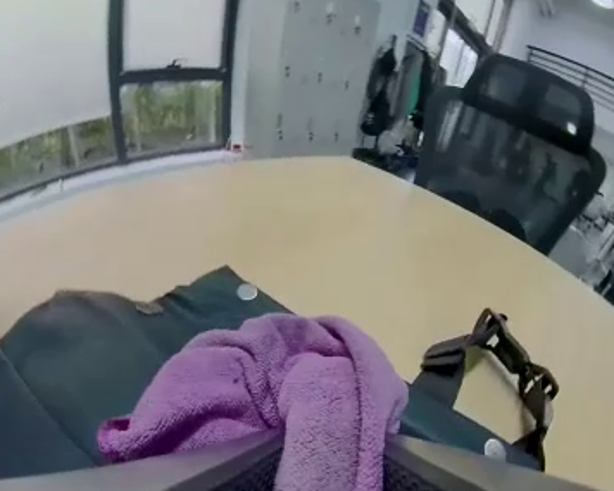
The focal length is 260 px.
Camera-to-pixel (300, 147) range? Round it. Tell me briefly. 209 cm, roughly.
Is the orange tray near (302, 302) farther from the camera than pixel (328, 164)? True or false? This image doesn't seem to have an orange tray in it.
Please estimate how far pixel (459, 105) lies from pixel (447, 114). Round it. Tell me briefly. Close to 4 cm.
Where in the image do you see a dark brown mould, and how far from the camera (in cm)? I can't spot any dark brown mould.
